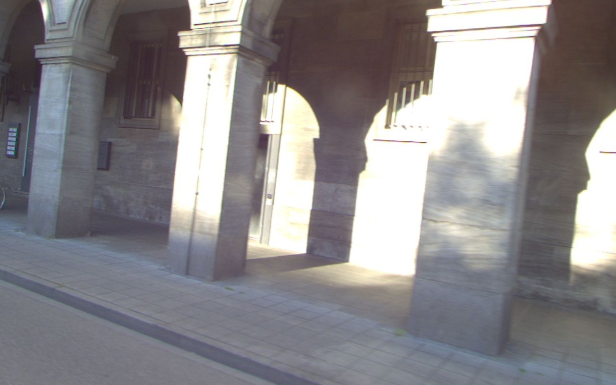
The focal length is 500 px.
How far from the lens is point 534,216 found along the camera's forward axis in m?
7.89

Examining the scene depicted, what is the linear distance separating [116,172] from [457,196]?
10.2 metres

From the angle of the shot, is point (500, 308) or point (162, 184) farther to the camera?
point (162, 184)

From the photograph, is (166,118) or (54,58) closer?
(54,58)

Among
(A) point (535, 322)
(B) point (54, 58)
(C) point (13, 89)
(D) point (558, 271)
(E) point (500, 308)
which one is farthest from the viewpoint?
(C) point (13, 89)

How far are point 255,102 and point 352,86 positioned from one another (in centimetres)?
310

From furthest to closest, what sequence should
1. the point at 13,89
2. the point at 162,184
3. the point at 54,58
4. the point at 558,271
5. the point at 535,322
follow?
the point at 13,89, the point at 162,184, the point at 54,58, the point at 558,271, the point at 535,322

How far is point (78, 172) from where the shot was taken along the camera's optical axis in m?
8.77

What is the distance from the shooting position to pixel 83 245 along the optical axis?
27.3 ft

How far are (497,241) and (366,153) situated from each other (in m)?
4.73

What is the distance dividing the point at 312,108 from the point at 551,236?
487cm

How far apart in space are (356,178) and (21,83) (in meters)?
11.9

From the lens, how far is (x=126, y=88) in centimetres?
1278

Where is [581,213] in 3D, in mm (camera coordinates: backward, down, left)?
(-7567, 298, -4098)

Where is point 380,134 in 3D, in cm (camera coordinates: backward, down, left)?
(-924, -102, -134)

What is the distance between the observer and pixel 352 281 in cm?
768

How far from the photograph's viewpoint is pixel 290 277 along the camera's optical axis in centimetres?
755

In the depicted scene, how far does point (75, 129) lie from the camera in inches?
340

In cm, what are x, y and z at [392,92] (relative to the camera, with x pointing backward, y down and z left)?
(-931, -179, -156)

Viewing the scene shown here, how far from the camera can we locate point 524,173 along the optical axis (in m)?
5.05

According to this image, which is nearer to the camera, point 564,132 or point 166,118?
point 564,132

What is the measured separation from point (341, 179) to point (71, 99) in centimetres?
502

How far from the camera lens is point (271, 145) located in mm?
10387
